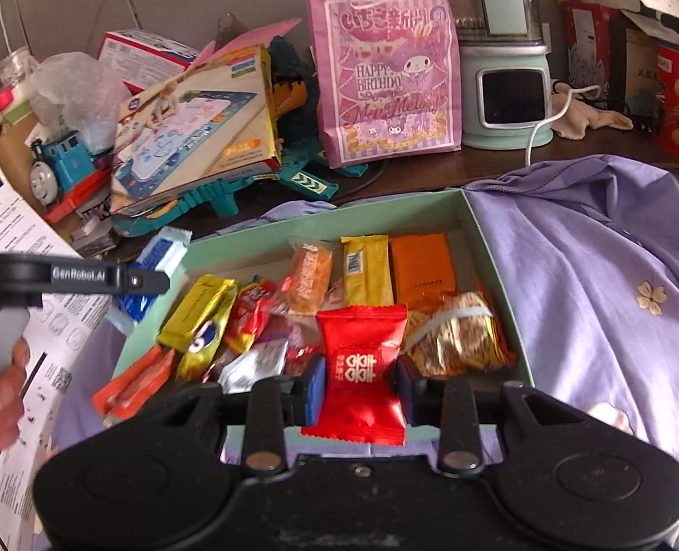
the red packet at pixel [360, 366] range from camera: 5.4 inches
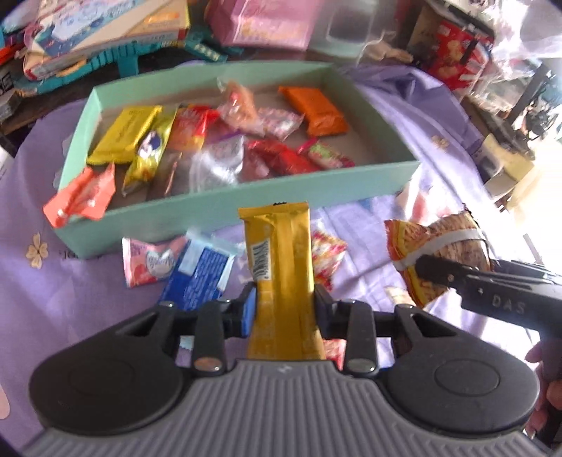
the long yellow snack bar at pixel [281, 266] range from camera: 5.5 inches
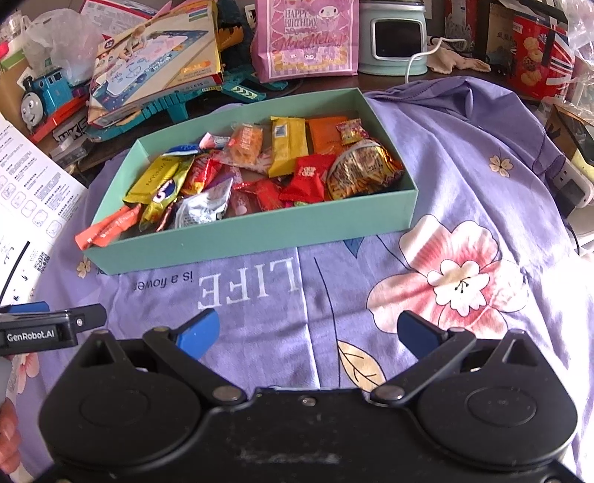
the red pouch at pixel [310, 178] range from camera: 11.4 inches
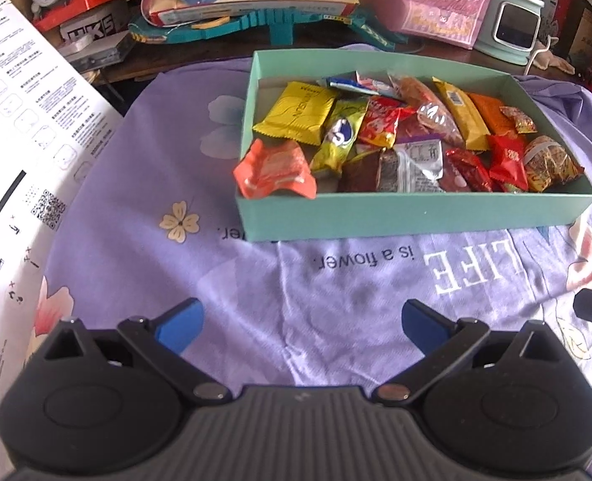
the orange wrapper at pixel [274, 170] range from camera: 9.1 inches
